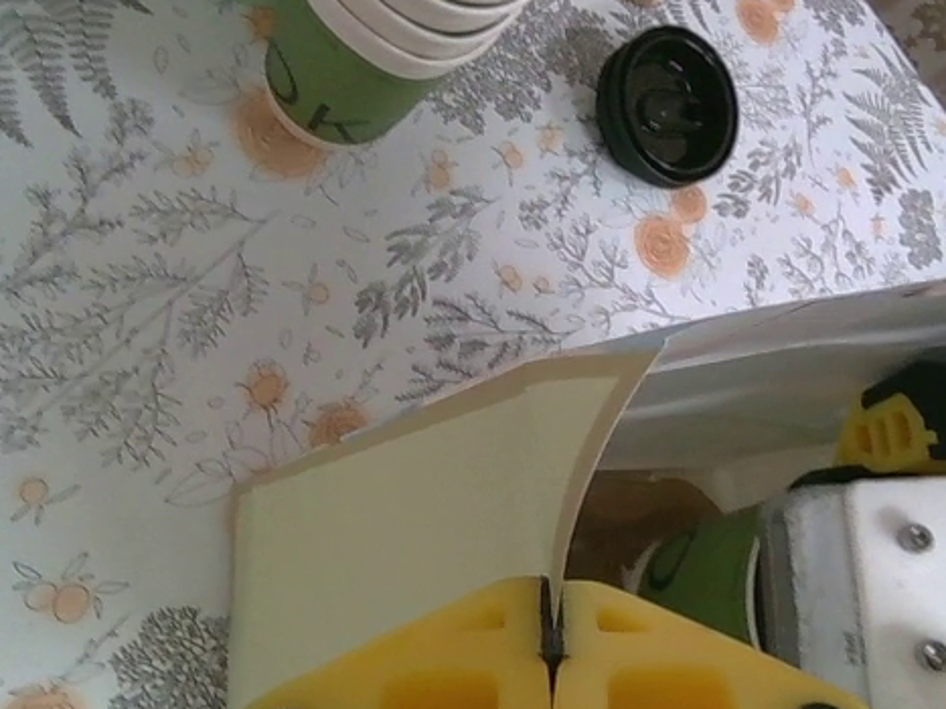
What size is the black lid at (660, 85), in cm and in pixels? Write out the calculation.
Physical size ≈ 8.8 cm
Edges: (647, 32), (686, 185)
Size in the image = √((686 - 647)² + (185 - 32)²) = 158 px
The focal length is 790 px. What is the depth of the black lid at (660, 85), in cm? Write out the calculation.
Distance from the camera = focal length · physical size / size in the image = 790 · 8.8 / 158 = 44.0 cm
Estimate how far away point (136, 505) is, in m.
0.298
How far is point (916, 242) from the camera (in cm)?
60.2
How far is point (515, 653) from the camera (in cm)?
7.3
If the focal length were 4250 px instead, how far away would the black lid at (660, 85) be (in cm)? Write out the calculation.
Distance from the camera = focal length · physical size / size in the image = 4250 · 8.8 / 158 = 236.7 cm
